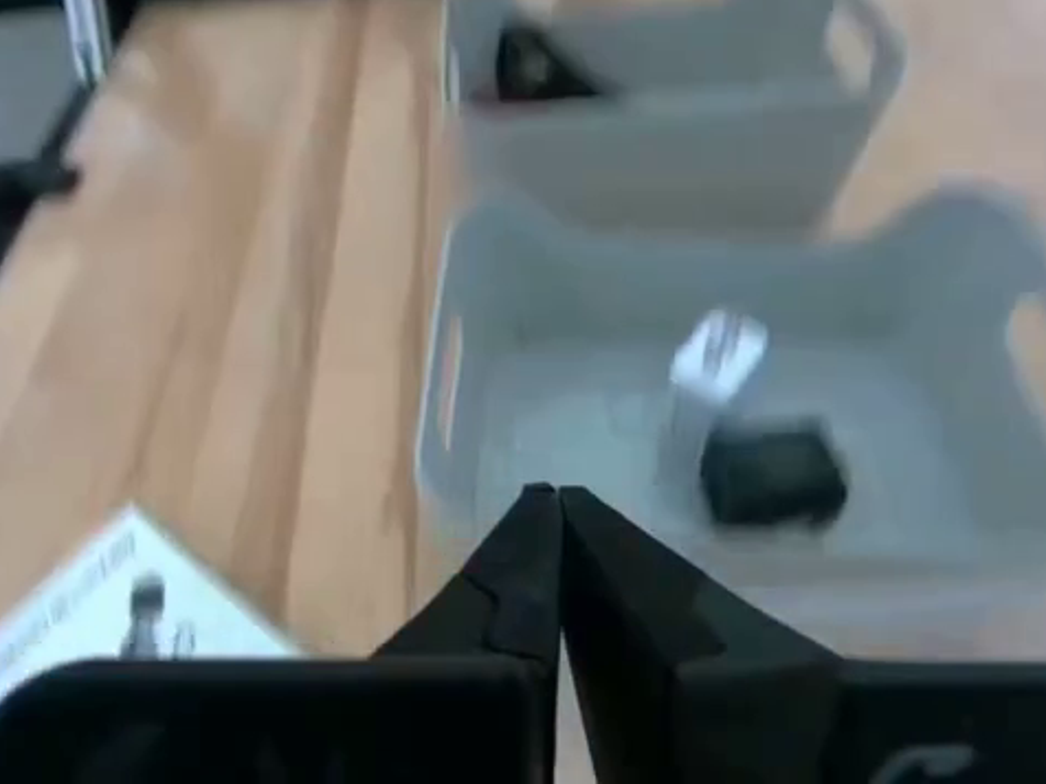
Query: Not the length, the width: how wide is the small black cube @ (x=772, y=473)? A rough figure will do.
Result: approximately 5 cm
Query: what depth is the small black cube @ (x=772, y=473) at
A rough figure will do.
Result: approximately 24 cm
